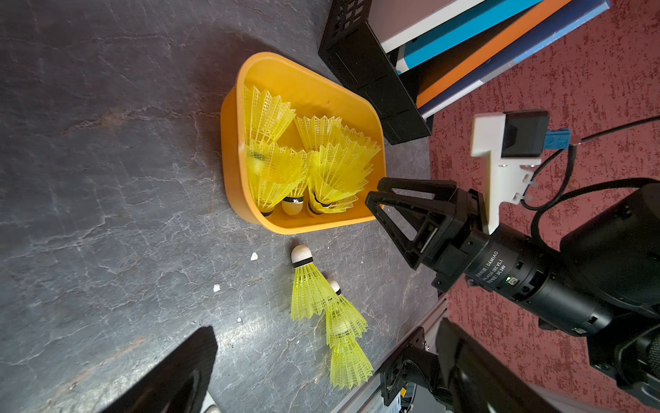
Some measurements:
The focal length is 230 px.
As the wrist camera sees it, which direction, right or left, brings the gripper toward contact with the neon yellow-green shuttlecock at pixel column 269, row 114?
left
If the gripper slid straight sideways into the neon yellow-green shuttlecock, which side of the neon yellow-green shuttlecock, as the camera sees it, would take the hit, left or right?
right
